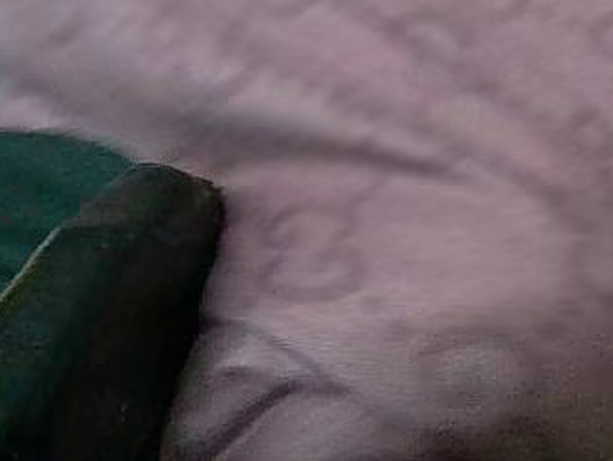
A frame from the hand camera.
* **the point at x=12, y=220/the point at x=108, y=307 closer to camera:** The point at x=108, y=307
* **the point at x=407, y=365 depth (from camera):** 3.4 in
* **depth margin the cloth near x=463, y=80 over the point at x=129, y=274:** 0.8 in
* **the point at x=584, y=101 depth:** 3.7 in
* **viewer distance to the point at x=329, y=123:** 3.9 in
